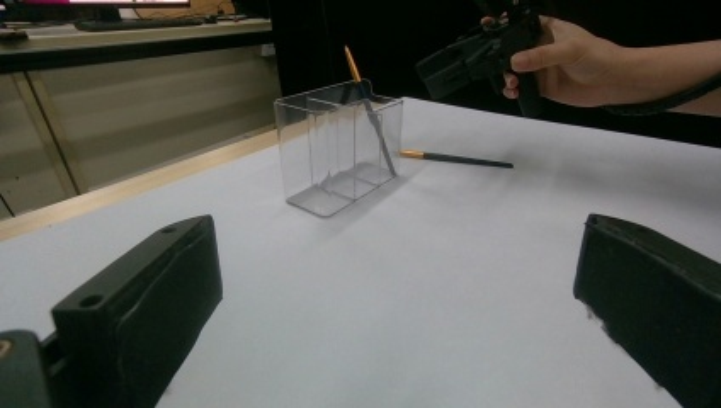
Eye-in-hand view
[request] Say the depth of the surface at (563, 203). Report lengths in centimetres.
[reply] 36.9
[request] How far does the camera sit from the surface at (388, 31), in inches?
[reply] 48.2
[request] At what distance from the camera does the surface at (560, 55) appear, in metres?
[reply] 0.343
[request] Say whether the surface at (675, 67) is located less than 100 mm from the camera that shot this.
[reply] No.
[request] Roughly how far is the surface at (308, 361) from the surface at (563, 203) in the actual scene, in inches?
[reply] 11.7
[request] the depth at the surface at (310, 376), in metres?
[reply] 0.200
